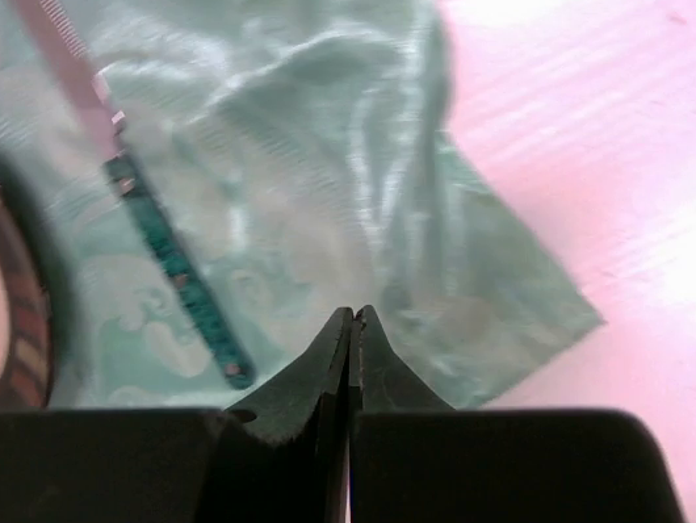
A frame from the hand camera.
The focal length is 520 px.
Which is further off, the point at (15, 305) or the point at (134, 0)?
the point at (15, 305)
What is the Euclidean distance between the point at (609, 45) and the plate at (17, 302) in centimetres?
26.5 cm
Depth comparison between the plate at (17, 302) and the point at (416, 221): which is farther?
the plate at (17, 302)
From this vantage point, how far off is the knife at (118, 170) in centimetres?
22.2 cm
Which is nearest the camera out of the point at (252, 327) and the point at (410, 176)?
the point at (410, 176)
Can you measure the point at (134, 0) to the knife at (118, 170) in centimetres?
6.7 cm
